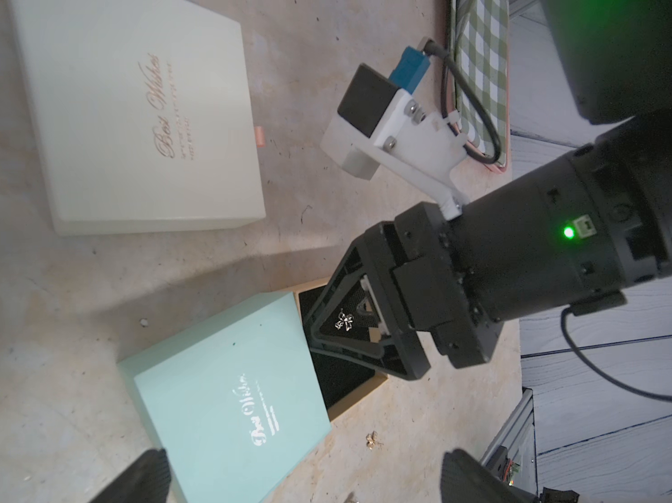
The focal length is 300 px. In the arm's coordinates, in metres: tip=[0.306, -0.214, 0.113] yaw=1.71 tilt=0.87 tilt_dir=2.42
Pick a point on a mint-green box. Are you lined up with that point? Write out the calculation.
Mint-green box: at (228, 389)
Where the gripper would land if lowered straight down: (206, 408)
Error right in the image ≈ 0.012 m
Error up in the image ≈ 0.005 m
Image right, in the arm's axes = (cos(yaw), sin(yaw)) = (cos(1.71), sin(1.71)) = (-0.139, 0.990)
Image up, in the arm's axes = (-sin(yaw), cos(yaw)) = (-0.990, -0.139)
Move = error right × image right + error up × image up = 0.012 × (-0.139, 0.990) + 0.005 × (-0.990, -0.139) = (-0.007, 0.011) m
New position = tip + move = (0.306, -0.214) + (-0.007, 0.011) = (0.299, -0.203) m
Distance to move = √((-0.007)² + 0.011²) = 0.013 m
Lined up (within 0.02 m)? 0.013 < 0.02, so yes
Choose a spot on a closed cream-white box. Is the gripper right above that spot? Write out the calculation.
Closed cream-white box: at (133, 118)
Where the gripper would land if lowered straight down: (206, 408)
Error right in the image ≈ -0.033 m
Error up in the image ≈ 0.118 m
Image right, in the arm's axes = (cos(yaw), sin(yaw)) = (cos(1.71), sin(1.71)) = (-0.139, 0.990)
Image up, in the arm's axes = (-sin(yaw), cos(yaw)) = (-0.990, -0.139)
Move = error right × image right + error up × image up = -0.033 × (-0.139, 0.990) + 0.118 × (-0.990, -0.139) = (-0.112, -0.049) m
New position = tip + move = (0.306, -0.214) + (-0.112, -0.049) = (0.194, -0.263) m
Distance to move = √((-0.112)² + (-0.049)²) = 0.122 m
Lined up (within 0.02 m)? 0.122 ≥ 0.02, so no
